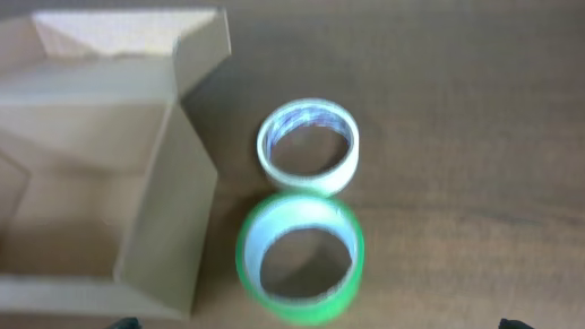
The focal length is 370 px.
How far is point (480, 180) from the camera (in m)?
0.326
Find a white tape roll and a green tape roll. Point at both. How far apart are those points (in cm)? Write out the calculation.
White tape roll: at (307, 112), depth ≈ 35.4 cm
Green tape roll: at (294, 210), depth ≈ 28.7 cm
Offset across the image ≈ 9.3 cm
Depth offset = 35.4 - 28.7 = 6.7 cm
Distance = sqrt(offset across the image^2 + depth offset^2) = sqrt(9.3^2 + 6.7^2) = 11.5 cm
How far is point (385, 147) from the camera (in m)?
0.347
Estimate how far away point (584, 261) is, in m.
0.290
